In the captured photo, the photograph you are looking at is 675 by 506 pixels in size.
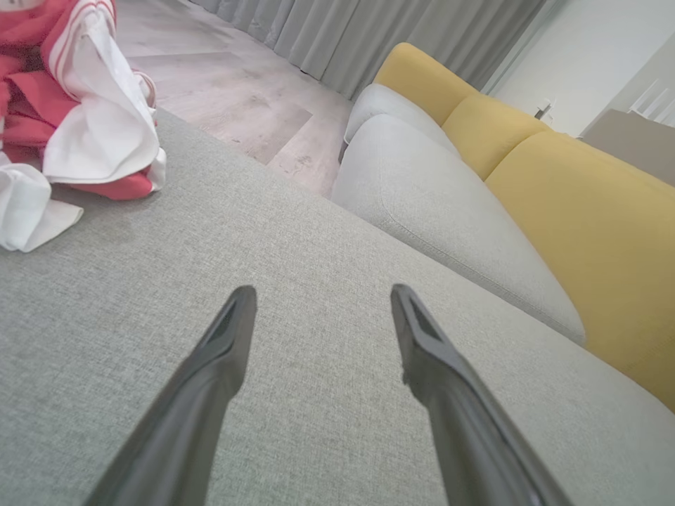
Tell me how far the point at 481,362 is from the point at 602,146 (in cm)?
171.9

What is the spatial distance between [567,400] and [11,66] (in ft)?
1.698

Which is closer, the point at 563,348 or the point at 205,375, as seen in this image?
the point at 205,375

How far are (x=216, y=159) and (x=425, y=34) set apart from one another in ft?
11.546

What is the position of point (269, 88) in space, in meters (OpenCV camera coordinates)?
(-0.435, -1.056, 2.216)

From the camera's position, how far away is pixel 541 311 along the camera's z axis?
68.4cm

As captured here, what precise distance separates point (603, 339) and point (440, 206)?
0.466 metres

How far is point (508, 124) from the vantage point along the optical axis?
173.9 cm

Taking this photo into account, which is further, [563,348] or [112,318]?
[563,348]

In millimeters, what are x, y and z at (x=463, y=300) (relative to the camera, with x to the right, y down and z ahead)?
(140, 53, 389)

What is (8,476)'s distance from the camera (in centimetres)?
10.6

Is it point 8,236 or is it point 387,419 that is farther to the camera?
point 387,419

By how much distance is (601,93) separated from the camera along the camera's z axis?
1.725 meters

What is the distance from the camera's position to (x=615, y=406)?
1.290 ft

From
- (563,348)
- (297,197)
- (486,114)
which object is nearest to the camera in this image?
(297,197)

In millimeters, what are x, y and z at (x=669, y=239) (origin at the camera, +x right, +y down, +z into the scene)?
(721, -29, 751)

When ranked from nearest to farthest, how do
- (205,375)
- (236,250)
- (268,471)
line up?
(205,375) → (268,471) → (236,250)

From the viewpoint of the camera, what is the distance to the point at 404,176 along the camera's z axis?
31.58 inches

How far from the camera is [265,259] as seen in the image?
25.6cm

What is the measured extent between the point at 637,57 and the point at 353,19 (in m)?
2.325

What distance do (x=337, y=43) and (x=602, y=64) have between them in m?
2.202

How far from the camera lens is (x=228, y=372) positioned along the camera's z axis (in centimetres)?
7.9

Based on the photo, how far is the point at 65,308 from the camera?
0.155 m
